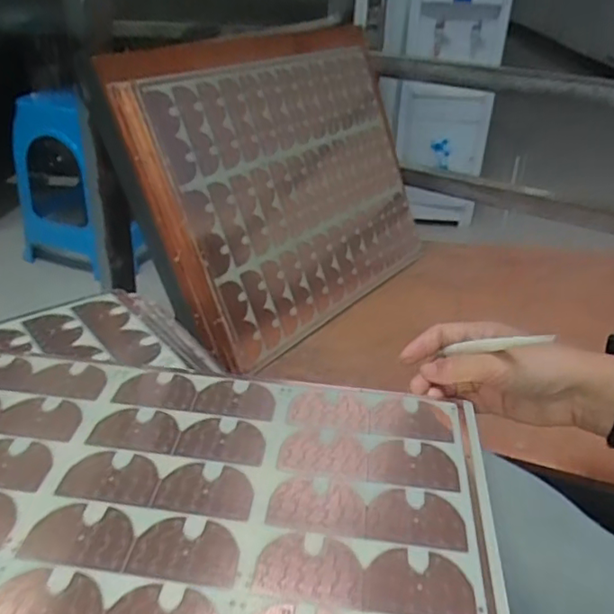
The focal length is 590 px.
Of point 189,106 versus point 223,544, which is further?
point 189,106

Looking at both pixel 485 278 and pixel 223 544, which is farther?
pixel 485 278

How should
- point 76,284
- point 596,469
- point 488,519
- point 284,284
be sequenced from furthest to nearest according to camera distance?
point 76,284 > point 284,284 > point 596,469 > point 488,519

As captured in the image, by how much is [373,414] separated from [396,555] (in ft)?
0.37

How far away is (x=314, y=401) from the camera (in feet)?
1.42

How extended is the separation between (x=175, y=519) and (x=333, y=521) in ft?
0.30

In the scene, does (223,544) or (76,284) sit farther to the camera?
(76,284)

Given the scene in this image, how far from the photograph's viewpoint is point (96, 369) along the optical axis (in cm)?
45.2

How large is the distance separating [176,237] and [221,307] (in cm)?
10.7

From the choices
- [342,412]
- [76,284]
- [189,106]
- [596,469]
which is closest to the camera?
[342,412]

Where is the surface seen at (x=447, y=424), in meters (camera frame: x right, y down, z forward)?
(0.101, 0.084, 0.420)

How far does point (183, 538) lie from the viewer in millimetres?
329

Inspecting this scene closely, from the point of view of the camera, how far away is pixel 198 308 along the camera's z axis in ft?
2.51

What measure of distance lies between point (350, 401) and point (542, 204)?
76.4 cm

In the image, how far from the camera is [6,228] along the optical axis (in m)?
1.79

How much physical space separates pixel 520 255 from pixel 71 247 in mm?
1139

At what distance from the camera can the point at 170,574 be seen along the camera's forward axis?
1.015 ft

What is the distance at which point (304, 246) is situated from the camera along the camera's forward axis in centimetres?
90.8

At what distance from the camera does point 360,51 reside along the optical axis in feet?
3.51

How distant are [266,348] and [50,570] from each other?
526 millimetres

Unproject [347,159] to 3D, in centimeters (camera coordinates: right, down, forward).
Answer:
(6.9, -24.9, 99.4)

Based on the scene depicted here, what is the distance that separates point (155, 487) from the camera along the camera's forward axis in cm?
35.8

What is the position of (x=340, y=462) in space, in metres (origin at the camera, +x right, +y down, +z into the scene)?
(0.022, 0.101, 0.384)
